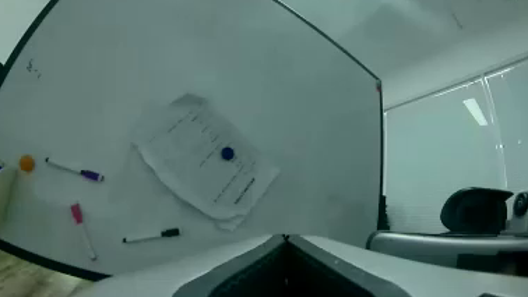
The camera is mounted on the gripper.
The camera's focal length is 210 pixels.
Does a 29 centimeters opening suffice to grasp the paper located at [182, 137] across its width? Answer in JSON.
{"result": true}
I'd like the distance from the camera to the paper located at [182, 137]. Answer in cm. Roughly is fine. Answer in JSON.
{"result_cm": 46}
